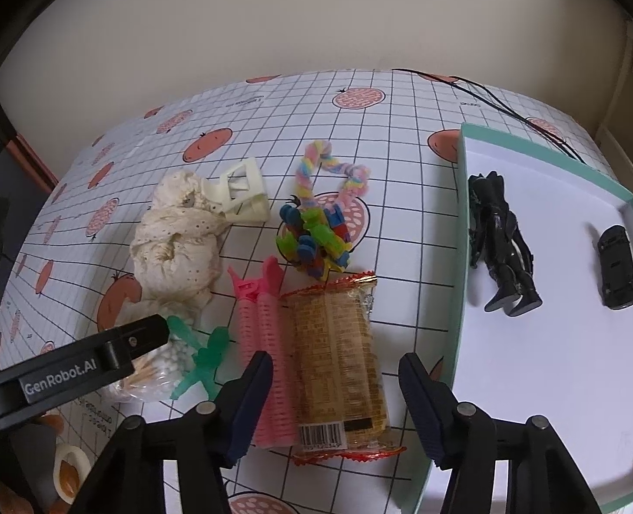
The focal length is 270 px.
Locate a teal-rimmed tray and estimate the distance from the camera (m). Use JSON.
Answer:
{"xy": [545, 370], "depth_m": 0.104}

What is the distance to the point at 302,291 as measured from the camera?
0.486 ft

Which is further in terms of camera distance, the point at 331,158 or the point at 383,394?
the point at 331,158

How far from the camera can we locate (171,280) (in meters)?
0.156

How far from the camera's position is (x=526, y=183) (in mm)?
175

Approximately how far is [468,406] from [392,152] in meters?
0.213

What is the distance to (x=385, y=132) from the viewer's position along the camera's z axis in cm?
24.1

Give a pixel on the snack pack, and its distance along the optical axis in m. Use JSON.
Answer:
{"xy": [337, 354], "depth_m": 0.118}

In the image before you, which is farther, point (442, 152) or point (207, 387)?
point (442, 152)

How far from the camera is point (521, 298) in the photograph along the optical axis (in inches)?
4.64

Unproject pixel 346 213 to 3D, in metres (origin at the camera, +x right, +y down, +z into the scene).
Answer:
(0.021, -0.032, 0.193)

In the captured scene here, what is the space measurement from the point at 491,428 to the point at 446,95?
37.0cm

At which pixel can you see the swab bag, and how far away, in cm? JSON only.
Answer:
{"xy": [155, 371], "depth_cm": 13.2}

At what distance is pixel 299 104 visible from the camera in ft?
0.993

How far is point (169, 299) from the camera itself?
156 millimetres

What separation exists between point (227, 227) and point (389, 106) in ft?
0.746

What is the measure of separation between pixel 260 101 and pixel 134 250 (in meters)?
0.279

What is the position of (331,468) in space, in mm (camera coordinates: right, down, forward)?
(6, 110, 107)

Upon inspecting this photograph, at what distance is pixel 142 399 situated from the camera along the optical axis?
5.24 inches

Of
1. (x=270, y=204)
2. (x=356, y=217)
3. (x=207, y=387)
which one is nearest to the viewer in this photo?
(x=207, y=387)

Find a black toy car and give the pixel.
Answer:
(618, 267)
